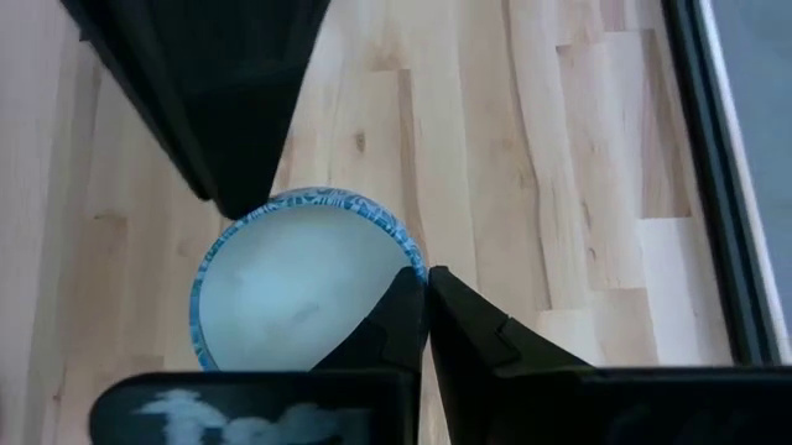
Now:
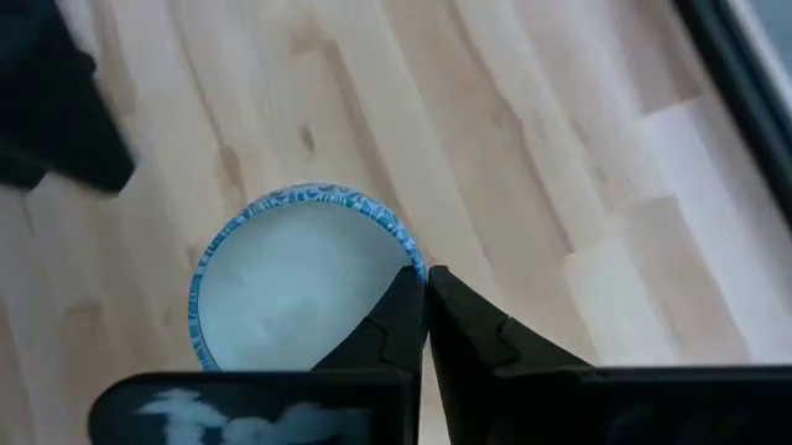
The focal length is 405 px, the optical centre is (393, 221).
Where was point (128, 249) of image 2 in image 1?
[170, 180]
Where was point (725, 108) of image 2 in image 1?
[707, 233]
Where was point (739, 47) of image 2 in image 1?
[730, 189]
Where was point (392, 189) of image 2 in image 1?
[417, 208]
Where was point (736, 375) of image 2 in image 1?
on the gripper
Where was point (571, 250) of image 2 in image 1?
[550, 307]
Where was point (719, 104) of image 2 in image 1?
[703, 229]
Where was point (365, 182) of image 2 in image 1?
[397, 196]
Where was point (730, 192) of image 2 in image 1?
[693, 303]
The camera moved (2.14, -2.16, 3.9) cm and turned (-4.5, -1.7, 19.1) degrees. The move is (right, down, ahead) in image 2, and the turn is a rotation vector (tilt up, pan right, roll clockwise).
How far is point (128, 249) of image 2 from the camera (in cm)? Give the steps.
Same point in image 1: (170, 180)
Lens distortion: small
With the camera's turn undone = (170, 180) rotated by (4.5, 1.7, -19.1) degrees = (178, 222)
Disparity in x = 178 - 128 = 50 px
Pixels from centre = 178 - 393 = -215 px
Depth = (focal length * move right - pixels from centre * move ahead) / disparity = (405 * 2.14 - (-215) * 3.9) / 50 = (866.7 - (-838.5)) / 50 = 1705.2 / 50 = 34.1 cm
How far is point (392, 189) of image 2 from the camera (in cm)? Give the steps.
Same point in image 1: (417, 208)
Lens distortion: small
With the camera's turn undone = (417, 208) rotated by (4.5, 1.7, -19.1) degrees = (418, 167)
Disparity in x = 418 - 392 = 26 px
Pixels from centre = 418 - 393 = 25 px
Depth = (focal length * move right - pixels from centre * move ahead) / disparity = (405 * 2.14 - 25 * 3.9) / 26 = (866.7 - 97.5) / 26 = 769.2 / 26 = 29.6 cm
